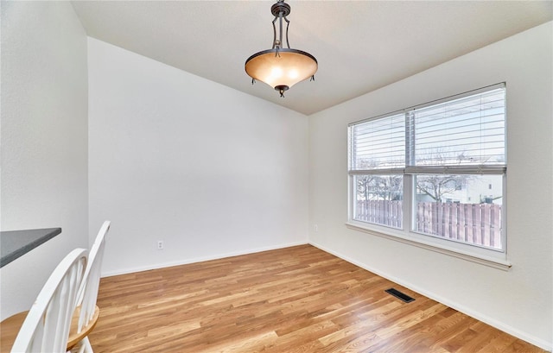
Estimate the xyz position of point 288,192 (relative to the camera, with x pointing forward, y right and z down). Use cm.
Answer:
(442, 22, 31)

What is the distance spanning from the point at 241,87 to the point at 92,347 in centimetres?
349

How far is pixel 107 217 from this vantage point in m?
3.09

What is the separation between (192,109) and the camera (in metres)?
3.59

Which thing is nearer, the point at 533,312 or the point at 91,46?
the point at 533,312

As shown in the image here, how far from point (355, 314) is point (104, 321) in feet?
7.56

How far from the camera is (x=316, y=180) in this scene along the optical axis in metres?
4.36

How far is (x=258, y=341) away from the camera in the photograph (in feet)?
6.19

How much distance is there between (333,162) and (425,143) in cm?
151

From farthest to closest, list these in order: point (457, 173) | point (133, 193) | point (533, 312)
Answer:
point (133, 193) > point (457, 173) > point (533, 312)

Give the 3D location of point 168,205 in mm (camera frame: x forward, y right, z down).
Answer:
(3426, -1566, 428)

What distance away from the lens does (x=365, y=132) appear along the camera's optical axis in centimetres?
343

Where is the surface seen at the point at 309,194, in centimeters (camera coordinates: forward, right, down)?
(455, 64, 35)

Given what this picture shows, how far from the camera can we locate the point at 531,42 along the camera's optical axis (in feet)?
6.03

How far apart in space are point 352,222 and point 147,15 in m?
3.65

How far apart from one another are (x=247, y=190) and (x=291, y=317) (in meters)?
2.21

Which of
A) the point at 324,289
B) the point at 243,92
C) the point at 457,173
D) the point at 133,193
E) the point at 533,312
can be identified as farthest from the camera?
the point at 243,92

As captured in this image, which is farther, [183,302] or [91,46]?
[91,46]

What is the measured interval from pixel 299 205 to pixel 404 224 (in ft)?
6.58

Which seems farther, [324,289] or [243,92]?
[243,92]

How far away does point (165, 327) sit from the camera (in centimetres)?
206

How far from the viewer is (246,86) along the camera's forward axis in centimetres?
371

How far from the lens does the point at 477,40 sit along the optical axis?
2.03 m
